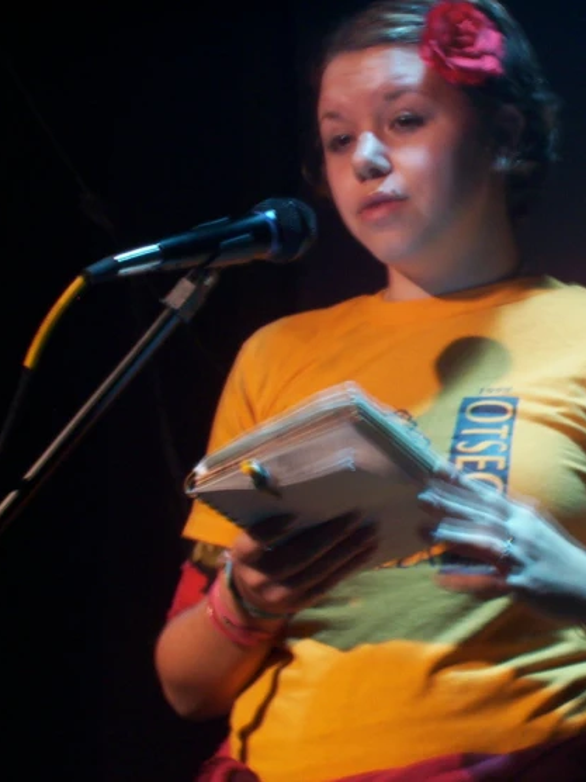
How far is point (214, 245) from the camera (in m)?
2.934
